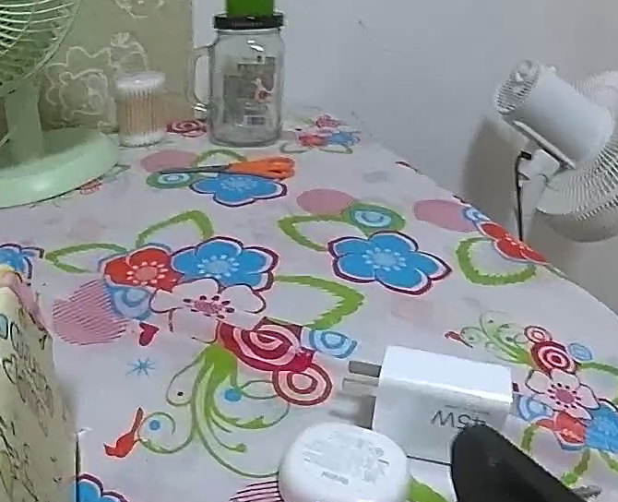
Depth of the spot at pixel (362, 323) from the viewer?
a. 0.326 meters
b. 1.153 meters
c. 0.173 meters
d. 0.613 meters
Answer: a.
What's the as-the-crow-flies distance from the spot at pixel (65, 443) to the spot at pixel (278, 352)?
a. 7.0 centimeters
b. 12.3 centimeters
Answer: b.
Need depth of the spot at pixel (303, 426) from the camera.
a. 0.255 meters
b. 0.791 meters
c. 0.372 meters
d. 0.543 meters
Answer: a.
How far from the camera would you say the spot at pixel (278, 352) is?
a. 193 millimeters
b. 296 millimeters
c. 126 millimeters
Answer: b.
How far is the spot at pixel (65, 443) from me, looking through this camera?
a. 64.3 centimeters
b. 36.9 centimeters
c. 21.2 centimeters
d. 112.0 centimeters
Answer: c.
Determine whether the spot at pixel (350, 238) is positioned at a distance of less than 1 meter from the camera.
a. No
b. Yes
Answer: b.
